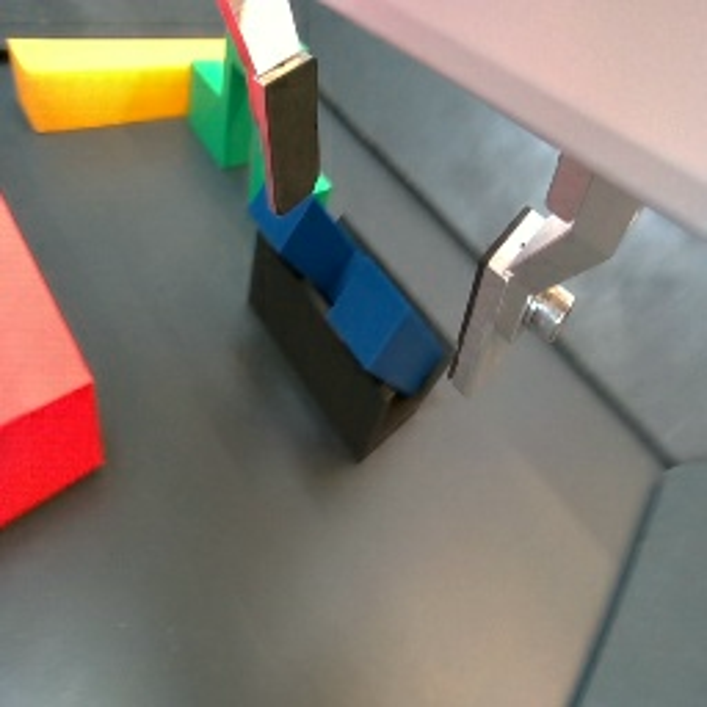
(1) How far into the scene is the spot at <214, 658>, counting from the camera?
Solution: 18.7 centimeters.
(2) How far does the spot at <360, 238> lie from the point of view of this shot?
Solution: 32.4 centimeters.
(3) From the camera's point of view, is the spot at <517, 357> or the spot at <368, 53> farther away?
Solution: The spot at <368, 53>.
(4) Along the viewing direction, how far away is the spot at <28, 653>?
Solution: 16.9 centimeters.
